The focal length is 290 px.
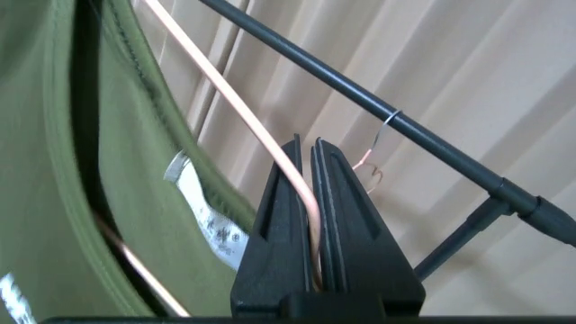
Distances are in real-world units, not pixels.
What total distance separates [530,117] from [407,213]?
0.286 metres

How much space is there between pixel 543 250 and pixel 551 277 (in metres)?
0.067

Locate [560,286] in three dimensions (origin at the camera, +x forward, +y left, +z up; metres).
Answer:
(0.580, -0.550, -0.248)

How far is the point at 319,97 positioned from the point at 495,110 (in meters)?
0.310

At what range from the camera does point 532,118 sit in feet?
1.537

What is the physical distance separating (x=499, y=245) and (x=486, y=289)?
124 mm

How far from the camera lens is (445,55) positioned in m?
0.476

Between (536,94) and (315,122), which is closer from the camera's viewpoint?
(536,94)

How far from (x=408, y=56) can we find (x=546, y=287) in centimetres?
55.3

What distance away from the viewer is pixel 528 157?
503 millimetres

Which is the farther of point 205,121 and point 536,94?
point 205,121

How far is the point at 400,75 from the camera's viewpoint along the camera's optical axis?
523 mm

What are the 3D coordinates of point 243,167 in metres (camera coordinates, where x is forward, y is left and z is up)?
(0.784, 0.115, -0.013)

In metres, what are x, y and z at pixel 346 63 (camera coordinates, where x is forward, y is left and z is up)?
(0.554, -0.115, 0.190)

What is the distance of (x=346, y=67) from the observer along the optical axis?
1.830ft

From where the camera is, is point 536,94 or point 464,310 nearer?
point 536,94

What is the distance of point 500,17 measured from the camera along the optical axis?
0.421 metres

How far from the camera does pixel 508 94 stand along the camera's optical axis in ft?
1.525

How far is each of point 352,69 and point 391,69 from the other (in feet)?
0.237

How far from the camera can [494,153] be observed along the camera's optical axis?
524 millimetres

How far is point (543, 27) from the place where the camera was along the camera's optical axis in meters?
0.407
